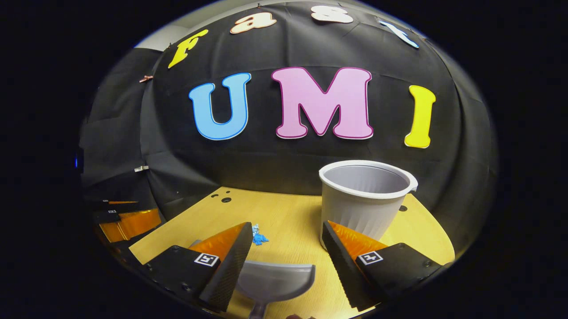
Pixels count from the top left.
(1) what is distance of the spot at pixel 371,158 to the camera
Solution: The camera is 45.5 centimeters from the spot at pixel 371,158.
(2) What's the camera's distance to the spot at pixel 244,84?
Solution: Maybe 46.1 centimeters.
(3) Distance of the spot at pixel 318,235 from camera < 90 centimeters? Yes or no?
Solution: Yes.
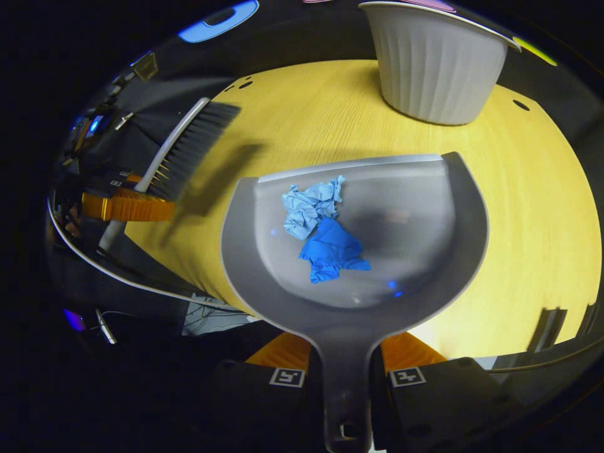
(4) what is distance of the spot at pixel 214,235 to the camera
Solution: The camera is 23.4 centimeters from the spot at pixel 214,235.
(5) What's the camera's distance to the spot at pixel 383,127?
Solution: Maybe 20.9 centimeters.
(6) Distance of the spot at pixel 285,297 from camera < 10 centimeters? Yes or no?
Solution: No.
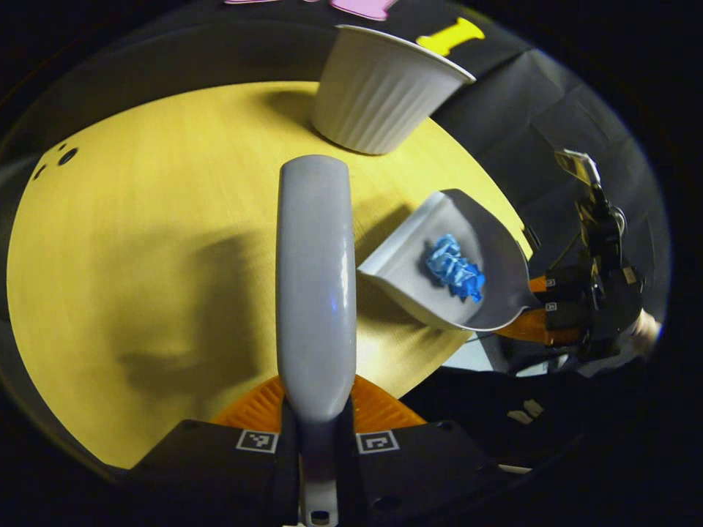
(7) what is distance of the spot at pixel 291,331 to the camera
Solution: The camera is 10.1 centimeters from the spot at pixel 291,331.
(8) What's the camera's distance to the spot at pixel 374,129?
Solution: Maybe 29.4 centimeters.
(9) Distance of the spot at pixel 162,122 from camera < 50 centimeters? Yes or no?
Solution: Yes.
